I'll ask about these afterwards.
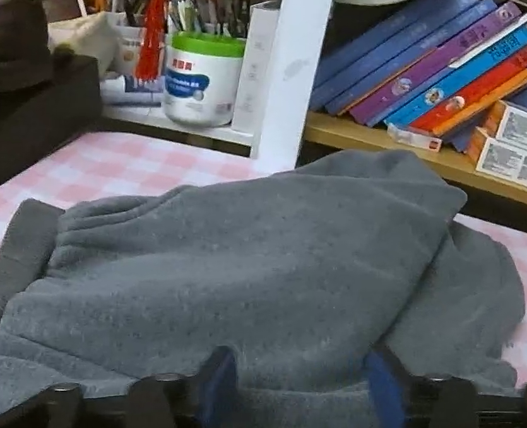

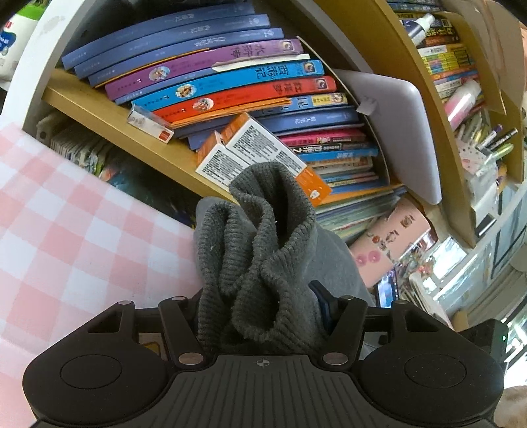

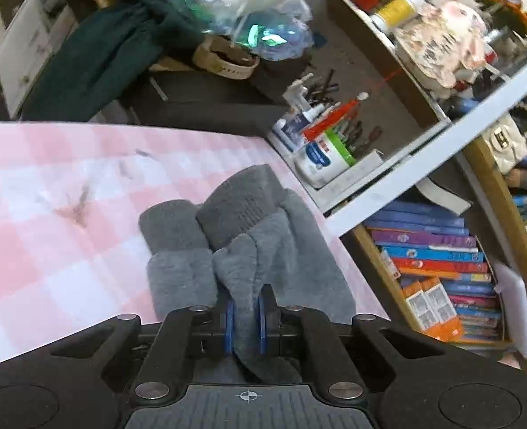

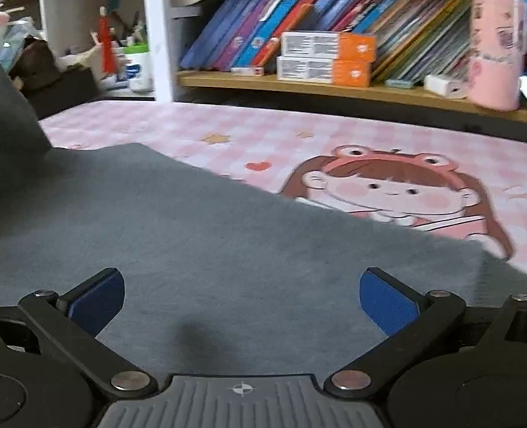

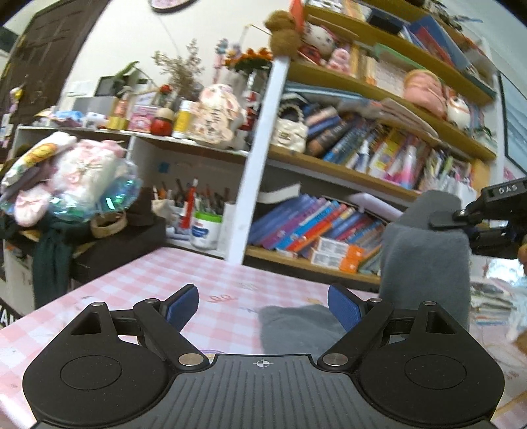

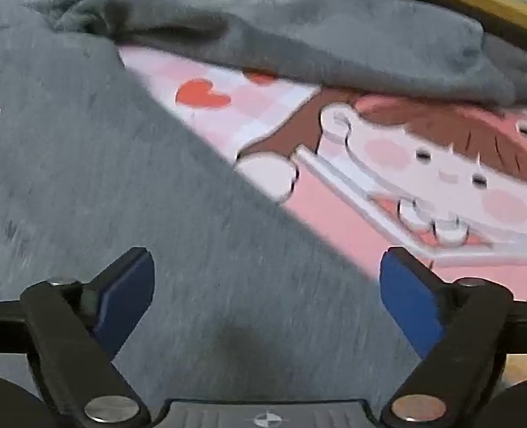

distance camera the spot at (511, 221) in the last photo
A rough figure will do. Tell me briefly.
27 cm from the camera.
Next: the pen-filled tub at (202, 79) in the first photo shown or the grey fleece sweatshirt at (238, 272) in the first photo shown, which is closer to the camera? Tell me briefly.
The grey fleece sweatshirt, by the look of it.
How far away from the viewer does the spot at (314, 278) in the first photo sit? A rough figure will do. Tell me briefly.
The camera is 22 cm from the spot at (314, 278) in the first photo.
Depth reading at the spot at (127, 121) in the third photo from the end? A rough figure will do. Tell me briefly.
Close to 55 cm.
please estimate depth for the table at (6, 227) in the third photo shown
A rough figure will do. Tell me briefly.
Its depth is about 10 cm.
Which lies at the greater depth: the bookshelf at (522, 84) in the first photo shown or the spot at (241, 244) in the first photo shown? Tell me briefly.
That would be the bookshelf at (522, 84) in the first photo shown.
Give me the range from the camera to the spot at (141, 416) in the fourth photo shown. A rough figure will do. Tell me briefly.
I'd estimate 5 cm.
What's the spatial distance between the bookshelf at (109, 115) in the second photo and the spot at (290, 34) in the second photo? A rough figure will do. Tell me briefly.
About 30 cm, straight-line.
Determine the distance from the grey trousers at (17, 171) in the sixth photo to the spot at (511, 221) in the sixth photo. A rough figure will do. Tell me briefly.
Best guess: 26 cm.
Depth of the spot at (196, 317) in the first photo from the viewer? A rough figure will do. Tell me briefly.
19 cm or so.
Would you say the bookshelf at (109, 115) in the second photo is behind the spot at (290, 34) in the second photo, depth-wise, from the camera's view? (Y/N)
N
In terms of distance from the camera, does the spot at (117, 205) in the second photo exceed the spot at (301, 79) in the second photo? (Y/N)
N
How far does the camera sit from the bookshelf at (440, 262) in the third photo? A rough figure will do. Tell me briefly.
Estimated at 62 cm.
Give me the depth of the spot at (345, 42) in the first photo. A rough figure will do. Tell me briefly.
Maybe 51 cm.
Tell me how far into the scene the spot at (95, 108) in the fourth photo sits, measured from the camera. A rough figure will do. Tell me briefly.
Somewhere near 63 cm.
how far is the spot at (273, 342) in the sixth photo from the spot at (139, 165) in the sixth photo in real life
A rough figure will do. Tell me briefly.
Somewhere around 11 cm.
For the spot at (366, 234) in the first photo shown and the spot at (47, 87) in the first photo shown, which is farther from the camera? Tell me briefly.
I think the spot at (47, 87) in the first photo shown.
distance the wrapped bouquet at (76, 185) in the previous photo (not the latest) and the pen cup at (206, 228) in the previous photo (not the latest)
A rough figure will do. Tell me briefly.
I get 39 cm.
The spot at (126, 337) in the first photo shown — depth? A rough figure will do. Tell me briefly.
Approximately 18 cm.
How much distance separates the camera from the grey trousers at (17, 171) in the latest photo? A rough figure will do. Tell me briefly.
Close to 23 cm.
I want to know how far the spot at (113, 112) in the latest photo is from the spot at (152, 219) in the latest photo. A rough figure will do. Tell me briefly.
It comes to 8 cm.
